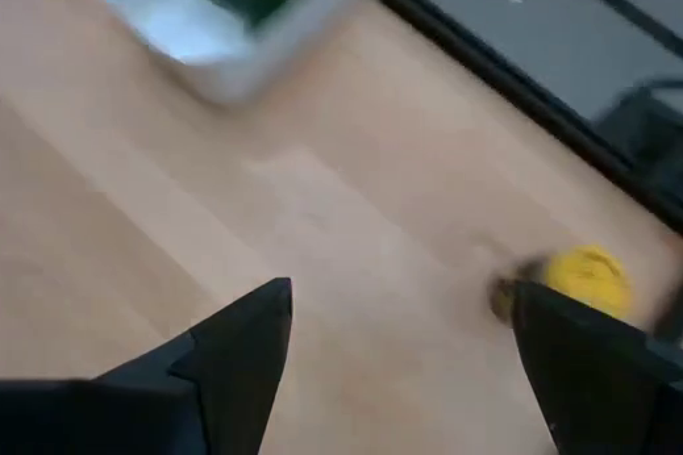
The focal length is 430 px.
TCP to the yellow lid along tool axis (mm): 129
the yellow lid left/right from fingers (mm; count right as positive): 122
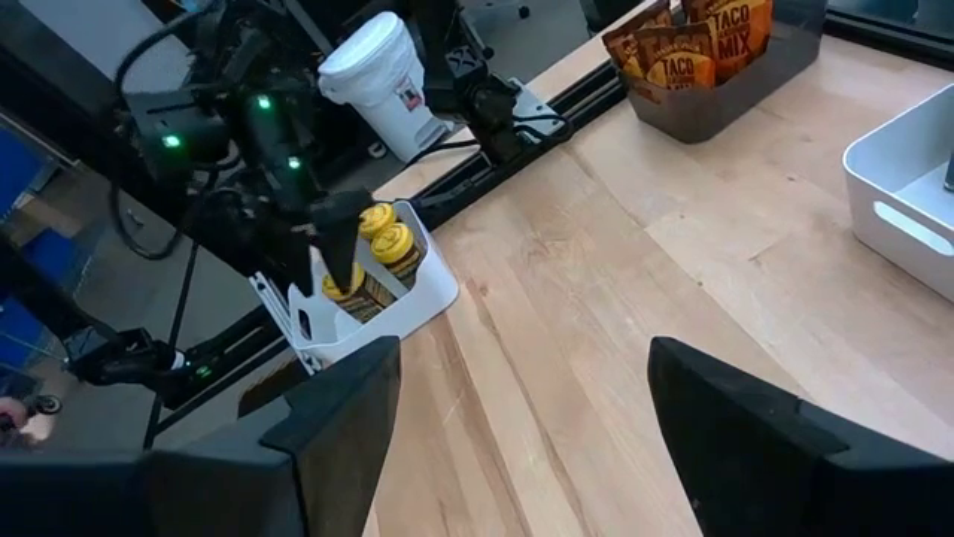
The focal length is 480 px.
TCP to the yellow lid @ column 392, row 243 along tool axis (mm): 413
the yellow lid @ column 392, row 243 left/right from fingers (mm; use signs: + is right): -105
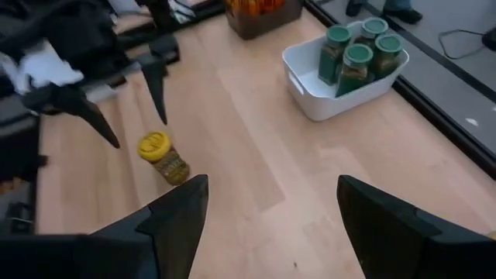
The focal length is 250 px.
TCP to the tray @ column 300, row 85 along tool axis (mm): 358
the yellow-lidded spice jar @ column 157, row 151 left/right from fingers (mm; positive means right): -142
